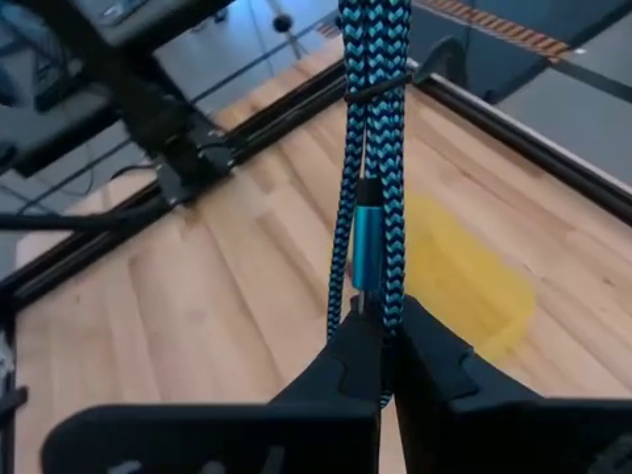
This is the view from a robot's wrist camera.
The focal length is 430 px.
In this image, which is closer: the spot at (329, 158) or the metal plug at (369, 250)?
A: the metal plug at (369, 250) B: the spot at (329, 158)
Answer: A: the metal plug at (369, 250)
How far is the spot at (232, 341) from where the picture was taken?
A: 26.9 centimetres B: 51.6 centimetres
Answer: B: 51.6 centimetres
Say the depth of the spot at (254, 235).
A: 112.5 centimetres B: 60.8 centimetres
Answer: B: 60.8 centimetres
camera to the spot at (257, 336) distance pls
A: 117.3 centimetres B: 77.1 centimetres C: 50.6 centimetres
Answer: C: 50.6 centimetres
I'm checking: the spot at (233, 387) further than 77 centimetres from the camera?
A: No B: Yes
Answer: A: No
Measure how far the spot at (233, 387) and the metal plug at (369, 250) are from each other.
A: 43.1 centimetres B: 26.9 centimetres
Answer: A: 43.1 centimetres
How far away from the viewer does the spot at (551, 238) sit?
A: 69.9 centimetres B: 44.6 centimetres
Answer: B: 44.6 centimetres
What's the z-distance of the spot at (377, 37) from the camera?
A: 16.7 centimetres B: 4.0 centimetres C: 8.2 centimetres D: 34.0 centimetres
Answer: C: 8.2 centimetres
